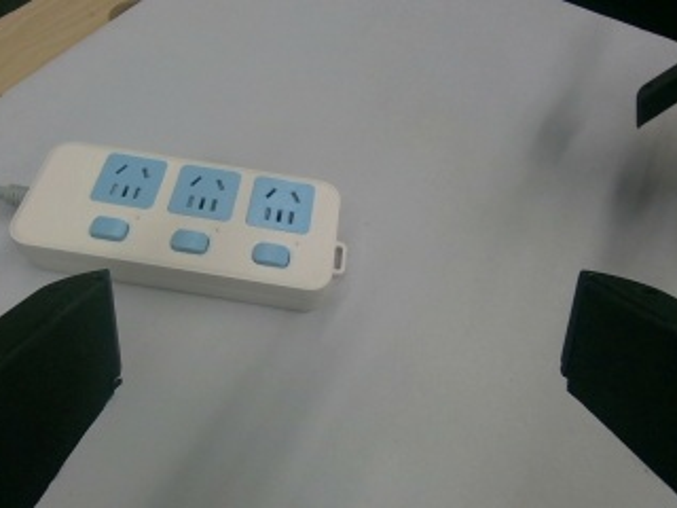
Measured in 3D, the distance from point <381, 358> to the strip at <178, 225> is 13cm.
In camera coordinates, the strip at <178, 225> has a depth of 23cm.
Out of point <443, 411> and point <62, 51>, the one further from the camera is point <62, 51>.
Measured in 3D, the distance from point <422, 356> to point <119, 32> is 33cm.
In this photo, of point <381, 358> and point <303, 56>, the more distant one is point <303, 56>.
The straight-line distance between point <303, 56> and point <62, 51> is 19cm.
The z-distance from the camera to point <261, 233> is 24cm.
